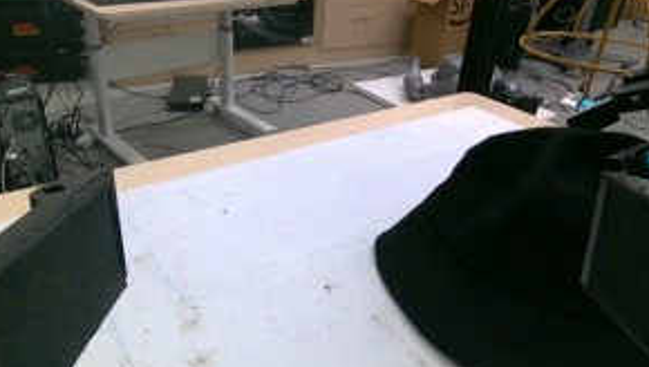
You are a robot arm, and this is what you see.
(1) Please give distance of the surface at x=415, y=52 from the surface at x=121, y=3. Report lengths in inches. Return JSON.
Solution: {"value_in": 94.6}
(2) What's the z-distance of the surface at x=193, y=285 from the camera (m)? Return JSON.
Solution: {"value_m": 0.421}
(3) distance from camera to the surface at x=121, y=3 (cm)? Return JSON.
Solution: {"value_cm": 150.5}
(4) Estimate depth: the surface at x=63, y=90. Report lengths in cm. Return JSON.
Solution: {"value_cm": 258.1}
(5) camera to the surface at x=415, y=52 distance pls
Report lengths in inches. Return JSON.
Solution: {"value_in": 137.4}
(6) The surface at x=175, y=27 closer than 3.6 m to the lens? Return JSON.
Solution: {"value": true}
